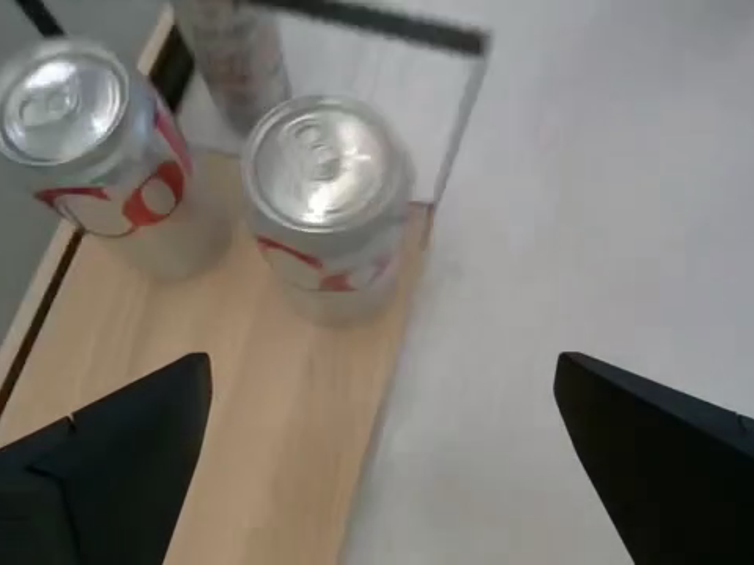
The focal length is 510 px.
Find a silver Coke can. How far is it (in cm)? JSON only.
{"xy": [226, 29], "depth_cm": 27.2}
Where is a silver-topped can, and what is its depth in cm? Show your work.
Pixel: (327, 167)
Opposite edges: (252, 209), (406, 209)
Apparent span = 406 - 252 = 154 px
True span ≈ 5.2 cm
Depth = focal length × true span / apparent span = 510 × 5.2 / 154 = 17.2 cm
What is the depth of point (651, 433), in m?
0.08
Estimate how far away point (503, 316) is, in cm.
32.0
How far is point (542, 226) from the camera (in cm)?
33.7
